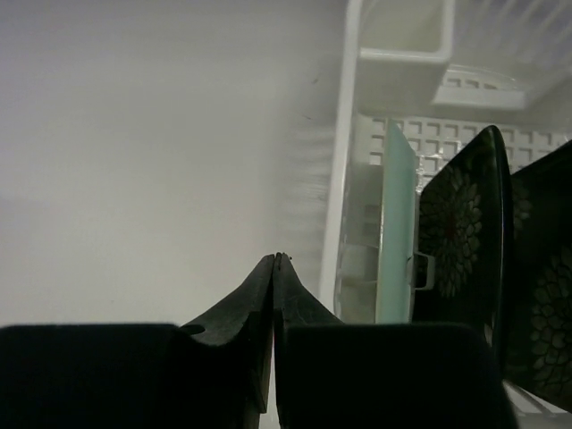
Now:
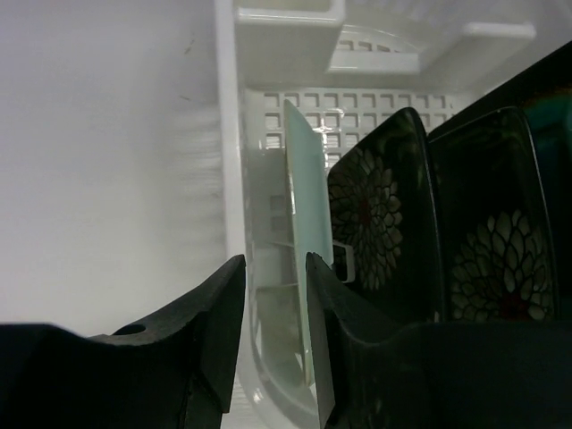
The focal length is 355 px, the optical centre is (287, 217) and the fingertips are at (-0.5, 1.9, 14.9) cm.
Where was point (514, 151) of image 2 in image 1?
out of view
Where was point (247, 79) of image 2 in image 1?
[360, 106]
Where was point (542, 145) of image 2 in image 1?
out of view
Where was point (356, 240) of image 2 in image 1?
[439, 253]
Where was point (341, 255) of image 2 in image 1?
[424, 265]
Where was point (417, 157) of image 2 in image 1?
[495, 170]
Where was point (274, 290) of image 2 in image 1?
[356, 286]
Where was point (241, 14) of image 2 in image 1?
[363, 53]
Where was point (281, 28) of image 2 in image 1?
[394, 65]
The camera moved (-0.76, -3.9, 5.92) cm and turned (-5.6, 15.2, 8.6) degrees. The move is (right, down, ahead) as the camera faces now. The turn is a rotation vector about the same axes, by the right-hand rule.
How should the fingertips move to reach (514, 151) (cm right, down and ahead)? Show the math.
In image 1: out of view, so can't triangulate
Estimated depth: about 21.5 cm
Right of the camera: about 13.9 cm
Down from the camera: about -4.0 cm
From the fingertips = (right, down, depth) - fingertips = (13.9, -4.0, 21.5) - (-0.5, 1.9, 14.9) = (14.4, -5.9, 6.6) cm
If I closed now, would that point be between the fingertips? no
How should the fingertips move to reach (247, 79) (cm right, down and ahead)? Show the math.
In image 1: (360, 106)
Lens distortion: small, but the parallax is too slight for a reliable depth
Estimated depth: about 34.6 cm
Right of the camera = (x - centre x) * depth / focal length = (247 - 287) * 34.6 / 355 = -3.9 cm
Down from the camera = (y - centre y) * depth / focal length = (79 - 217) * 34.6 / 355 = -13.5 cm
From the fingertips = (right, down, depth) - fingertips = (-3.9, -13.5, 34.6) - (-0.5, 1.9, 14.9) = (-3.4, -15.4, 19.7) cm
If I closed now, would that point be between the fingertips? no
